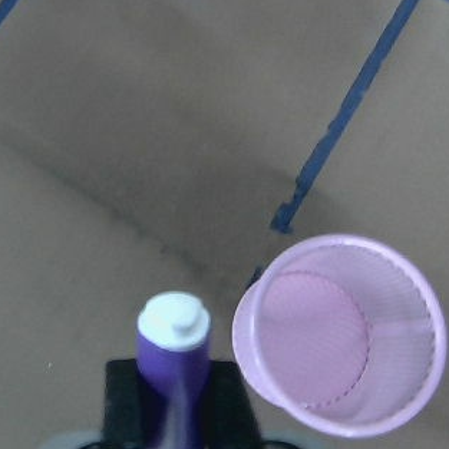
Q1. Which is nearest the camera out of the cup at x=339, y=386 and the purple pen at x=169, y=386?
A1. the purple pen

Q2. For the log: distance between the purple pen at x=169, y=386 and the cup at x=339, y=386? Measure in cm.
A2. about 28 cm

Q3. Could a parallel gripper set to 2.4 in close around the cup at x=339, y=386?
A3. no

